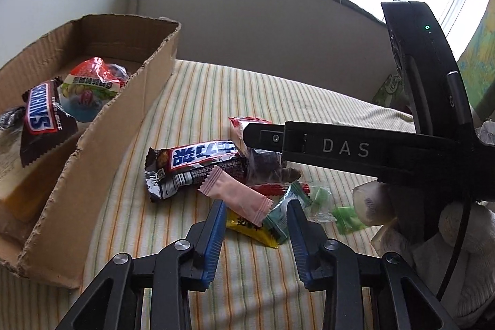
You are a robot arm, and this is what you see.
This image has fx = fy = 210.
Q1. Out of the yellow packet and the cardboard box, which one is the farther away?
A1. the cardboard box

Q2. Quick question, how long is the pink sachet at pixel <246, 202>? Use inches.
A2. about 1.9 in

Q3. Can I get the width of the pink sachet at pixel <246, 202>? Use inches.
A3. about 0.7 in

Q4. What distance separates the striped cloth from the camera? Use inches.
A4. about 3.9 in

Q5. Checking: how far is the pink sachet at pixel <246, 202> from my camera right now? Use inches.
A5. about 5.4 in

